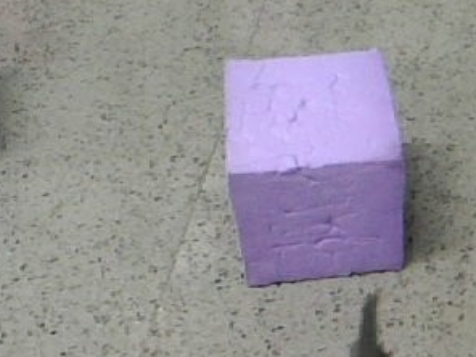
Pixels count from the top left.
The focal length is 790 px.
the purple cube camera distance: 26.1 centimeters
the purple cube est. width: 5.6 centimeters
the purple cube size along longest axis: 8.0 centimeters
